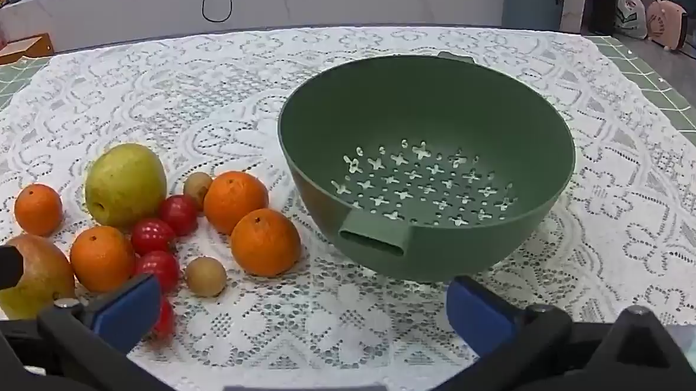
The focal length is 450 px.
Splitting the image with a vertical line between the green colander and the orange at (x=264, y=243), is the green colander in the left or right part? Right.
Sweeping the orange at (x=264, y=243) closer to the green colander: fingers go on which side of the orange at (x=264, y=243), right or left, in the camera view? Left.
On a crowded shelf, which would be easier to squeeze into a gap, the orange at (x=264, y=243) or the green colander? The orange.
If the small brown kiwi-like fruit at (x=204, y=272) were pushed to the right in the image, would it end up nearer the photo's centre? Yes.
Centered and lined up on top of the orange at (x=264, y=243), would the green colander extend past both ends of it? Yes.
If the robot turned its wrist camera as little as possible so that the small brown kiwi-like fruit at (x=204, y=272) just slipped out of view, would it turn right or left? Right.
